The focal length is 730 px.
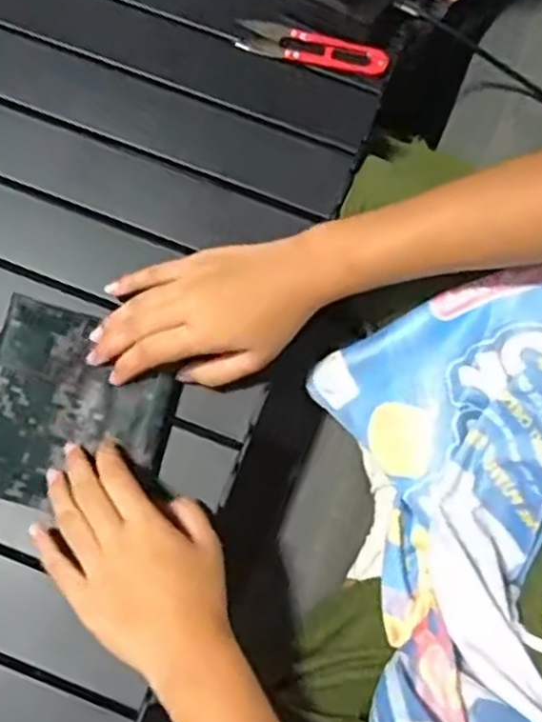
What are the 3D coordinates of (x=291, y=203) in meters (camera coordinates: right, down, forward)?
(0.015, -0.117, 0.535)

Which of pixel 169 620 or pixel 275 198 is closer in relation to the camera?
pixel 169 620

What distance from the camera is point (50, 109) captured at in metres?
0.54

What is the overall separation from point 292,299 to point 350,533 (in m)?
0.20

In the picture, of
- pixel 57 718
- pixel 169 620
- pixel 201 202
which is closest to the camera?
pixel 169 620

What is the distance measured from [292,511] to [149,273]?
221 mm

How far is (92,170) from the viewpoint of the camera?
53.1 cm

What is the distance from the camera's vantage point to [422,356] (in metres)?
0.50

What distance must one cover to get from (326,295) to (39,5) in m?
0.34

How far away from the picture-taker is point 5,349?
46.9cm

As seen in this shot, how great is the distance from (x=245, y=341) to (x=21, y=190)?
0.694ft

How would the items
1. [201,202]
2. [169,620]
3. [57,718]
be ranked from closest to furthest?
[169,620] → [57,718] → [201,202]

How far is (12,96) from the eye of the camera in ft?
1.77

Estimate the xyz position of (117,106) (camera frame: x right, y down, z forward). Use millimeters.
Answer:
(-116, -193, 541)

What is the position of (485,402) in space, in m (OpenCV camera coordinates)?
(0.138, 0.026, 0.476)

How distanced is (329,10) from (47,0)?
222mm

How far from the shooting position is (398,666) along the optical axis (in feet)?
1.47

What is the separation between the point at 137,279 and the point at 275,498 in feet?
1.05

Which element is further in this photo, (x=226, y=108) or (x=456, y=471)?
(x=226, y=108)

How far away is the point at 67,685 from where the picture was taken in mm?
451

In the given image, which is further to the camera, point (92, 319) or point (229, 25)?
point (229, 25)

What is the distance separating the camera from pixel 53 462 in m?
0.47

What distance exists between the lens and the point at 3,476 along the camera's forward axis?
456mm
